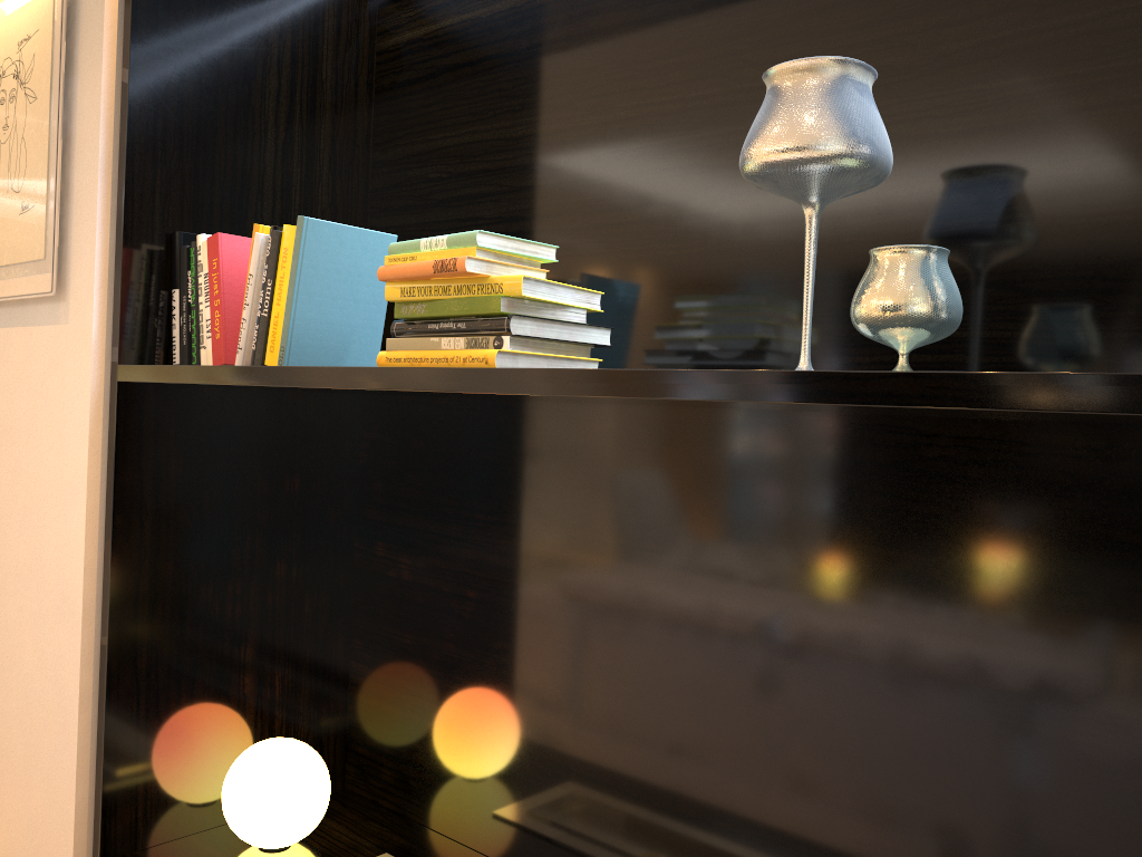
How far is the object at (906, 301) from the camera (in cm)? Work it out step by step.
Endpoints: (906, 245), (906, 372)
Physical span ~ 14.6 cm
Apparent span = 372 - 245 = 127 px
Focal length ~ 990 px
Depth = focal length * physical span / apparent span = 990 * 14.6 / 127 = 113.8 cm
